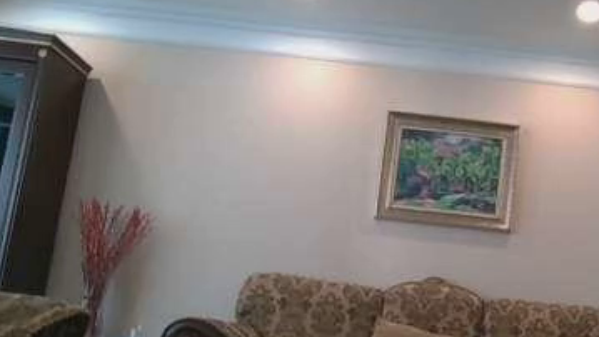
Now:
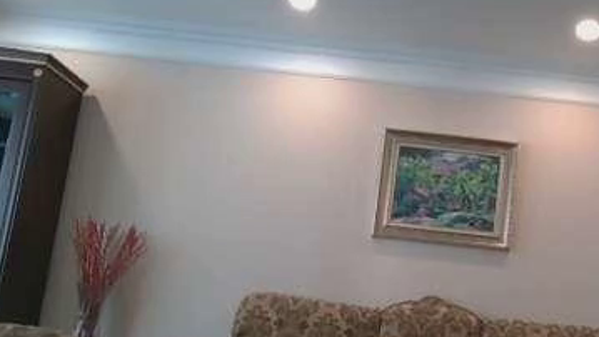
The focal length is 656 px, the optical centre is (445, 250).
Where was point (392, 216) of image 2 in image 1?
[395, 198]
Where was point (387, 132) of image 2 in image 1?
[390, 115]
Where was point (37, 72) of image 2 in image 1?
[42, 53]
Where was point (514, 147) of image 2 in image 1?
[516, 130]
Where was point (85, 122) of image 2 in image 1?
[89, 105]
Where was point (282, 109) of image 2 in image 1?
[285, 91]
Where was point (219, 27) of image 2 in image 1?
[222, 10]
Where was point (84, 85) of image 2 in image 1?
[88, 68]
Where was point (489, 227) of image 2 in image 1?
[491, 209]
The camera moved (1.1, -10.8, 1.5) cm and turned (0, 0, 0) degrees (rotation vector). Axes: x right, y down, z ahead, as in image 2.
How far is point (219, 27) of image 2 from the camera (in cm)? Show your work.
Same point in image 1: (222, 10)
Lens distortion: small
Corrected for the turn = (222, 10) rotated by (0, 0, 0) degrees = (222, 10)
Disparity in y = 10 − 27 = -17 px
Pixels from centre = 10 − 250 = -240 px
Depth = (focal length × move down − pixels from centre × move ahead) / disparity = (656 × (-10.8) − (-240) × 1.5) / (-17) = (-7084.8 − (-360)) / (-17) = -6724.8 / (-17) = 395.6 cm
